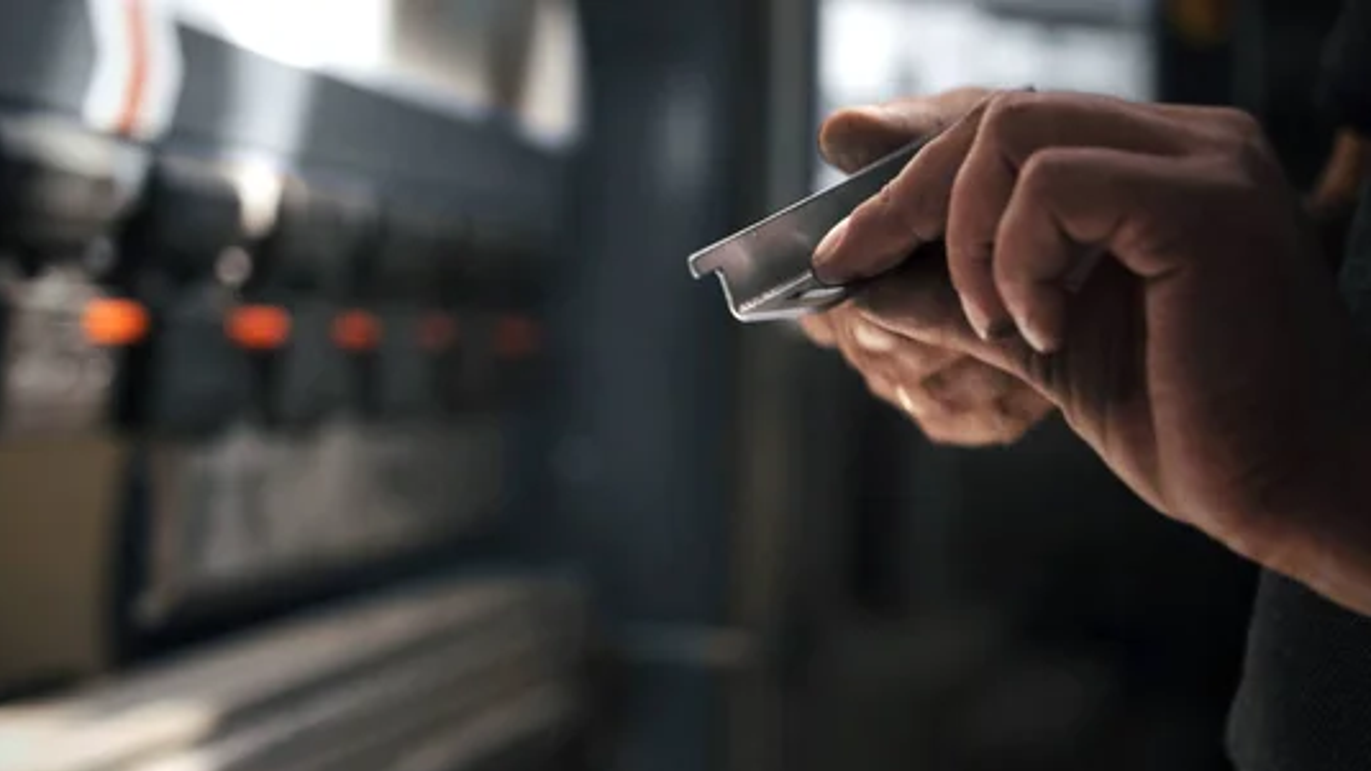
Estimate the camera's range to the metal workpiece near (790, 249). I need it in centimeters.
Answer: 50.5 cm
